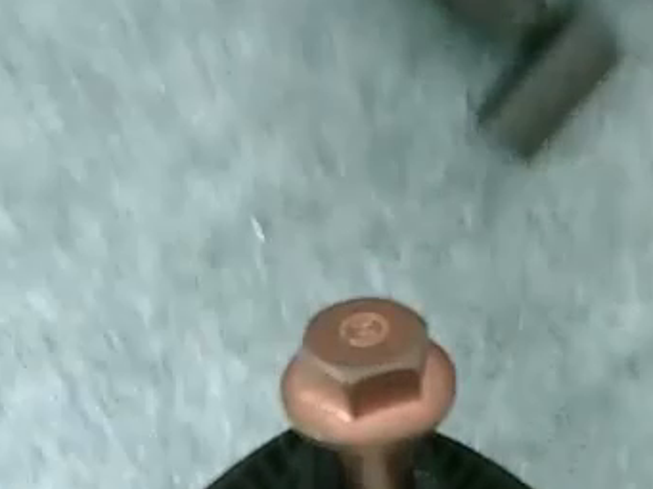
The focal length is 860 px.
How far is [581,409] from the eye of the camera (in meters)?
0.23

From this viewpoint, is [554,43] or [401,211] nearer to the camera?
[554,43]

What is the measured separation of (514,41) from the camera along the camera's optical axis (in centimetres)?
21.3

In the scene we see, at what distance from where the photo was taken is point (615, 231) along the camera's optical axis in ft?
0.72

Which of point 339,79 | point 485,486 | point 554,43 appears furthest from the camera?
point 339,79

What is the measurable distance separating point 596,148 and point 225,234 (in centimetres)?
9.8

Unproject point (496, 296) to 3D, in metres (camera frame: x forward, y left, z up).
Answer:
(0.225, -0.045, -0.014)

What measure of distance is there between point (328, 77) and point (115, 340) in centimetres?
9.0

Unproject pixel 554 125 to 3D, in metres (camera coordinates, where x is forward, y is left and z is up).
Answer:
(0.201, -0.054, 0.028)

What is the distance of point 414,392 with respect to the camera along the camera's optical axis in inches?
4.44

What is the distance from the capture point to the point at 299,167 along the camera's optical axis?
225mm

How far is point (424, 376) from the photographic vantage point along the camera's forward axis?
0.11 meters

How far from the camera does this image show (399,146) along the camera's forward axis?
0.22 m

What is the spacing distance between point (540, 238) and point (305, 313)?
2.57 inches

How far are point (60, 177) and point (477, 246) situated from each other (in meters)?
0.11

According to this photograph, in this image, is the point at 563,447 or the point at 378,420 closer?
the point at 378,420

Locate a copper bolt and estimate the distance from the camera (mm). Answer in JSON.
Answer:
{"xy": [364, 374], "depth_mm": 112}

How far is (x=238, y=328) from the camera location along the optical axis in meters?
0.23
